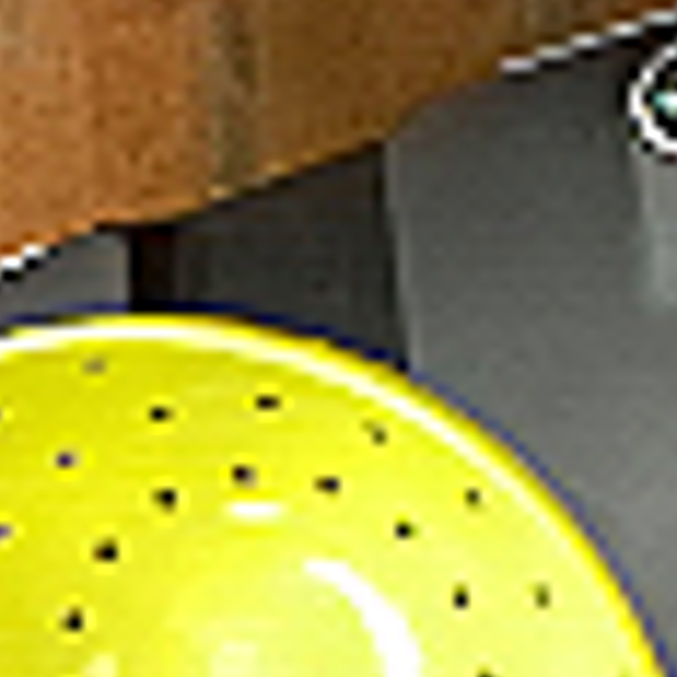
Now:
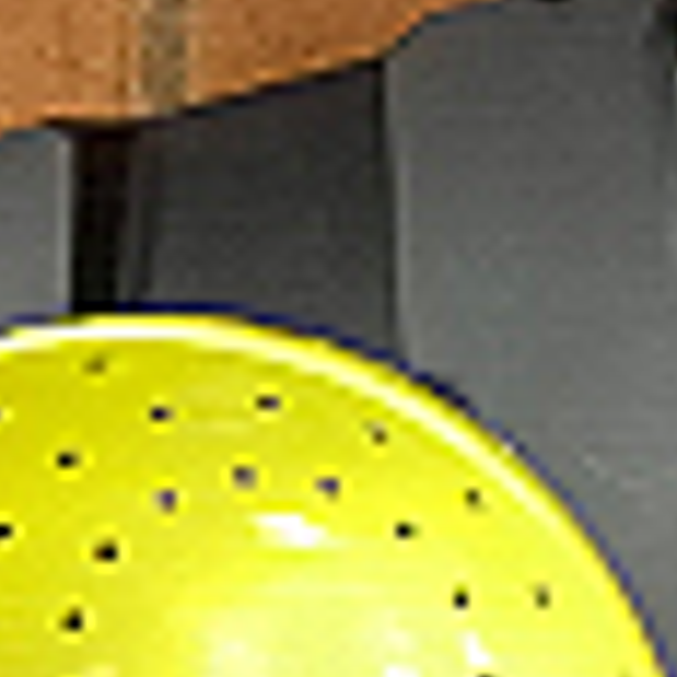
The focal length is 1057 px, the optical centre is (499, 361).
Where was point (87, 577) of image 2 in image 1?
moved
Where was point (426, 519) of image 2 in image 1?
moved
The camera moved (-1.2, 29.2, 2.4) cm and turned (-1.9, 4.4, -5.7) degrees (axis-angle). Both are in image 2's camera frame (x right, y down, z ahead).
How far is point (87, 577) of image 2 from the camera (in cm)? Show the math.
Same point in image 1: it moved, so can't triangulate
Estimated depth ≈ 14.8 cm
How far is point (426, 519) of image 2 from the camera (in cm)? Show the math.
Same point in image 1: it moved, so can't triangulate
Estimated depth ≈ 15.0 cm
